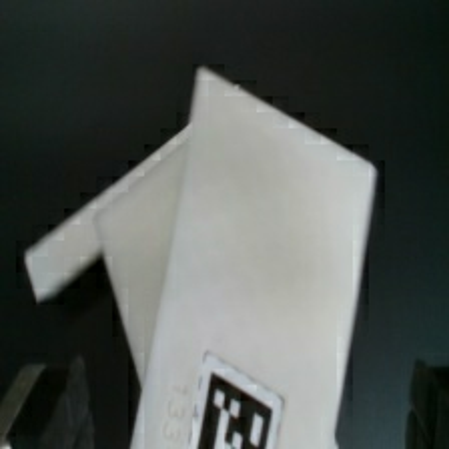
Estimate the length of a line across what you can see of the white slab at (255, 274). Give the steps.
Physical size: about 5.9 cm
Edges: (169, 259), (356, 293)
Apparent size = sqrt((356 - 169)^2 + (293 - 259)^2) = 190 px
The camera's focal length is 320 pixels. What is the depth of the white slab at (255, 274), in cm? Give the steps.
Distance from the camera = focal length * physical size / apparent size = 320 * 5.9 / 190 = 9.9 cm
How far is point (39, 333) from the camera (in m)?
0.246
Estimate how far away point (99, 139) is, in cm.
24.9
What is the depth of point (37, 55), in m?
0.247
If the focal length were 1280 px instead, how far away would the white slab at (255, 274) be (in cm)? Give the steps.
Distance from the camera = focal length * physical size / apparent size = 1280 * 5.9 / 190 = 39.7 cm
